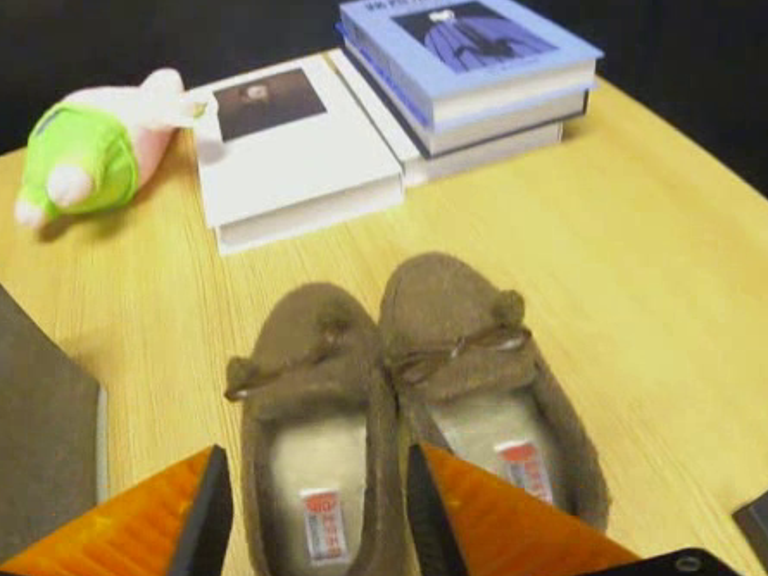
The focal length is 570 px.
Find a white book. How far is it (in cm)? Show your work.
Location: (299, 169)
Endpoints: (198, 174), (373, 125)
Apparent size = √((373 - 198)² + (174 - 125)²) = 182 px
Physical size ≈ 16.0 cm
Distance = focal length · physical size / apparent size = 570 · 16.0 / 182 = 50.1 cm
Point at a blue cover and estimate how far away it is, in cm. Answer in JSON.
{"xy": [453, 40], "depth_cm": 46.3}
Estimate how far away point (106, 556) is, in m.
0.09
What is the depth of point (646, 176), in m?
0.43
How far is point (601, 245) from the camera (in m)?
0.38
